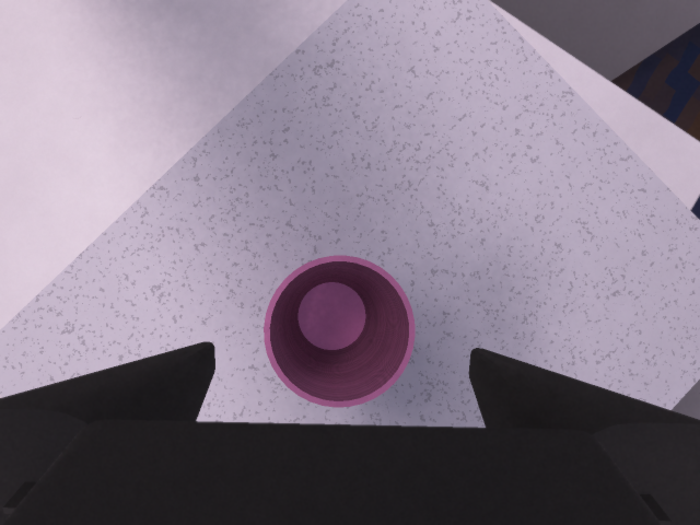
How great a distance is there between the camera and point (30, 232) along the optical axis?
372mm

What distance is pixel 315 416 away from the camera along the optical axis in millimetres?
380

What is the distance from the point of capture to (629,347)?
39.8 cm

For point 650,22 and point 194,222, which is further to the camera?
point 650,22

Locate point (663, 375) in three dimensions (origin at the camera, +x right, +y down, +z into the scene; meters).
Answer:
(0.230, 0.083, 0.399)

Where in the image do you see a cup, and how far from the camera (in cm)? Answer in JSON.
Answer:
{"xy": [339, 331], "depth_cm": 37.9}

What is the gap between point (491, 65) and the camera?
15.62 inches

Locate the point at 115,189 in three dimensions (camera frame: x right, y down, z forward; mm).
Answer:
(-162, -50, 377)

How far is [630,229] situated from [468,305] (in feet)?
0.439

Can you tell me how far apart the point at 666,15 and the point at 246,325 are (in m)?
0.632

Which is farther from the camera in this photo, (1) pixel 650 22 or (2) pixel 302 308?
(1) pixel 650 22

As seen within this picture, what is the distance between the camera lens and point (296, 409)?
14.95 inches

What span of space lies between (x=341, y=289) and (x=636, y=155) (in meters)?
0.239

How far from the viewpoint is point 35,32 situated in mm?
376

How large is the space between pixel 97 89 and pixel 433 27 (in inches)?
9.50

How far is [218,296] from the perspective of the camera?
0.378m

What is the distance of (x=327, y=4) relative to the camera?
0.391 metres
